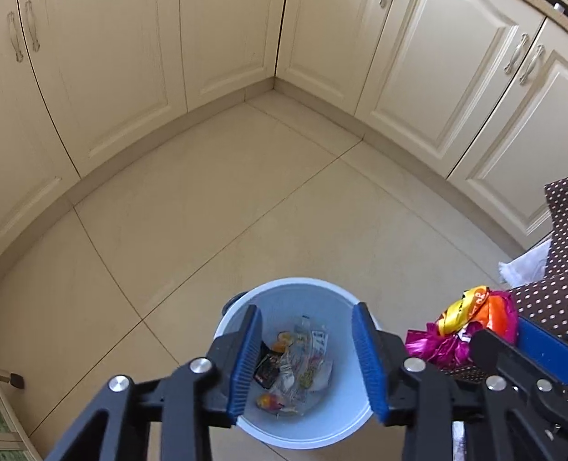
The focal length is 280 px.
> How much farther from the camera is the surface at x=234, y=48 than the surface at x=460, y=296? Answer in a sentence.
Behind the surface at x=460, y=296, at a greater camera distance, sits the surface at x=234, y=48, by 13.3 cm.
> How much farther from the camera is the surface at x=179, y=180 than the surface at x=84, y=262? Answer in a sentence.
Behind the surface at x=84, y=262, at a greater camera distance, sits the surface at x=179, y=180, by 17.9 cm.
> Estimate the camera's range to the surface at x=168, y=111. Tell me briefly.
The surface at x=168, y=111 is at a depth of 81.3 cm.
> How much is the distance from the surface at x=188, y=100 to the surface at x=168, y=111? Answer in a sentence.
The surface at x=188, y=100 and the surface at x=168, y=111 sit about 8.3 cm from each other.
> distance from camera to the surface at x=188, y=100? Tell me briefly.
The surface at x=188, y=100 sits 84.7 cm from the camera.
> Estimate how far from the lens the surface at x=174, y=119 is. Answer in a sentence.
Seen from the camera, the surface at x=174, y=119 lies at a depth of 86.6 cm.
